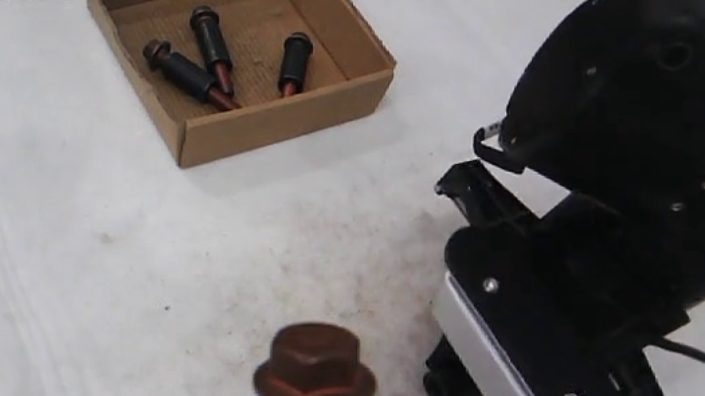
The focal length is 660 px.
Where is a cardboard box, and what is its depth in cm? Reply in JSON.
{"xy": [136, 6], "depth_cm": 47.3}
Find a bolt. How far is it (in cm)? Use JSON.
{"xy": [314, 373], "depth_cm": 10.4}
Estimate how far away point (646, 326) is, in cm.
23.4
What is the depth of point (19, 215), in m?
0.370
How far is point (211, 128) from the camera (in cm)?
38.8
